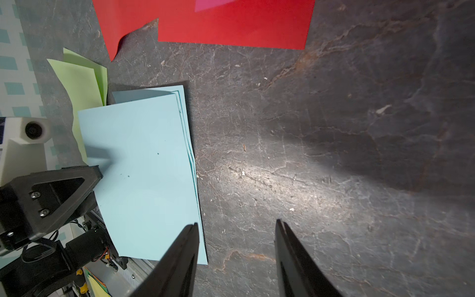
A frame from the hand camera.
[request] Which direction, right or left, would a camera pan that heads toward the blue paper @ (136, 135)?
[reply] left
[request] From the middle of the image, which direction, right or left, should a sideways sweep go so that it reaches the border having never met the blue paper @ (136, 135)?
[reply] right
